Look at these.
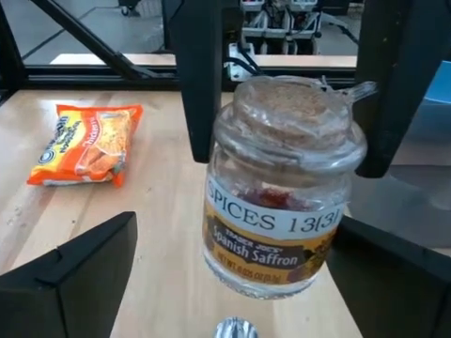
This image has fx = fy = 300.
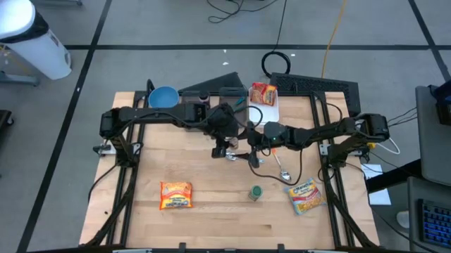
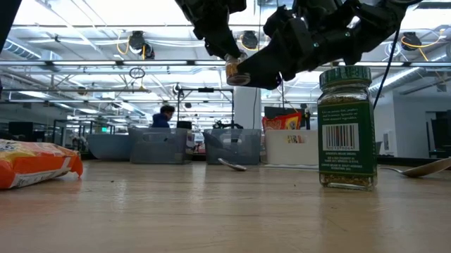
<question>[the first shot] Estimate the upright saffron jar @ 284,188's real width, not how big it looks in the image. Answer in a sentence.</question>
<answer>To fit around the upright saffron jar @ 284,188, the fingers should spread 3.6cm.</answer>
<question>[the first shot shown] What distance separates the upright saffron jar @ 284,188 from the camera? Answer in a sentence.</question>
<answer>Relative to the camera, the upright saffron jar @ 284,188 sits at a depth of 7.1cm.</answer>
